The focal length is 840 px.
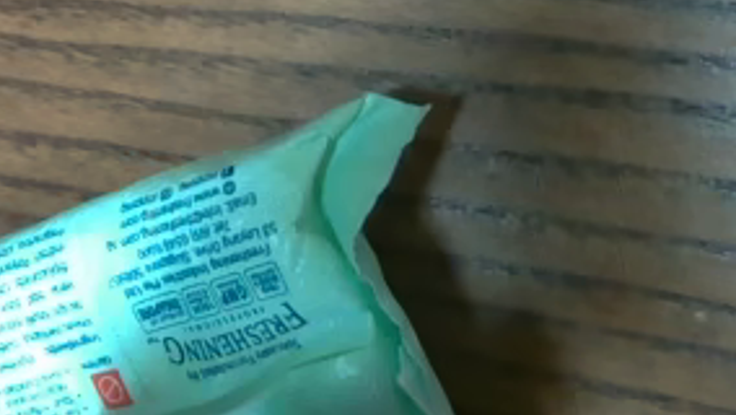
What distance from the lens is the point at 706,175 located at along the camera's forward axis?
0.11m

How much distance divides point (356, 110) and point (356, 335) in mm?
27

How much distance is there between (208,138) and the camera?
4.95 inches

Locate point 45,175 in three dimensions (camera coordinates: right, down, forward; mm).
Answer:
(-51, -5, 133)

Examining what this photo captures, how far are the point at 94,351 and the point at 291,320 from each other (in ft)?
0.09

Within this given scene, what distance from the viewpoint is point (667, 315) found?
111mm

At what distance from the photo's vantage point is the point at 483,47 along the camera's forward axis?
11.5 cm

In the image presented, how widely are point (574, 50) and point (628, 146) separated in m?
0.01

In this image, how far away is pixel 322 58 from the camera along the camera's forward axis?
120 mm

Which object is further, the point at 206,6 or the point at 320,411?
the point at 206,6

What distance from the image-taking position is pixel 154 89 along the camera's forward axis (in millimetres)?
127

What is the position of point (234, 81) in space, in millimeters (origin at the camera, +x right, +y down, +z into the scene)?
(-20, -18, 124)

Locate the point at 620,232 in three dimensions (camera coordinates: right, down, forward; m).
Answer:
(0.034, 0.003, 0.112)

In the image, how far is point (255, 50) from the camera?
123 millimetres

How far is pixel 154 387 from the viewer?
104 mm

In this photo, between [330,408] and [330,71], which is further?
[330,71]

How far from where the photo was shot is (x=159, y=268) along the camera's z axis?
101 millimetres

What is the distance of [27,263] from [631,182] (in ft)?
0.26

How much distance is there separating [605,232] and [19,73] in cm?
9.2
